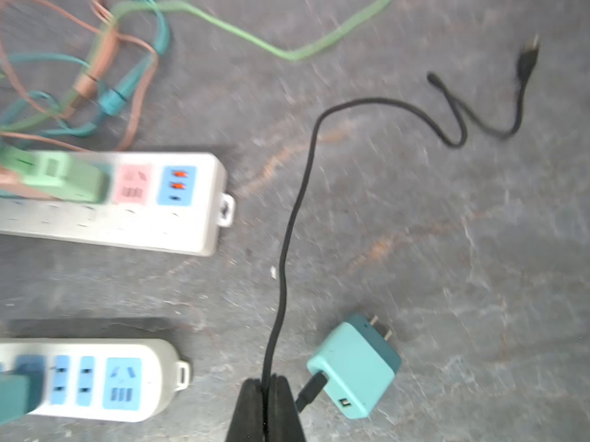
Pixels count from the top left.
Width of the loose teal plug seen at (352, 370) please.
The span of the loose teal plug seen at (352, 370) from edge to edge is 50 mm.

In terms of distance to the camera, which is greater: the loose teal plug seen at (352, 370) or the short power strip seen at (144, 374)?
Of the loose teal plug seen at (352, 370) and the short power strip seen at (144, 374), the more distant from the viewpoint is the short power strip.

